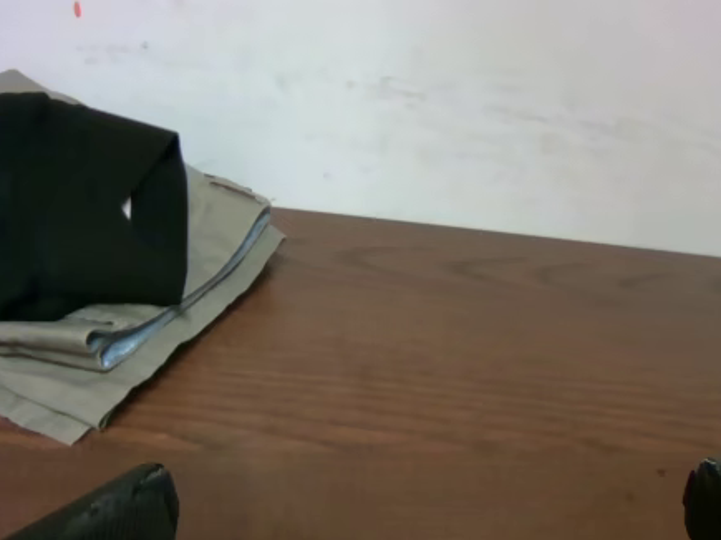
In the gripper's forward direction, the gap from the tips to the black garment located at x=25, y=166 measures 26 centimeters.
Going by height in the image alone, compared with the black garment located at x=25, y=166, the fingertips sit lower.
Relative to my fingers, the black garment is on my left.
